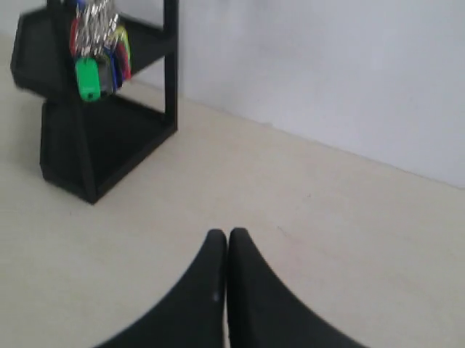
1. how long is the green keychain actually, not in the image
My estimate is 5cm.
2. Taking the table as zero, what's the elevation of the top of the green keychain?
It reaches 23cm.
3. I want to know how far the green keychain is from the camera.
The green keychain sits about 40cm away.
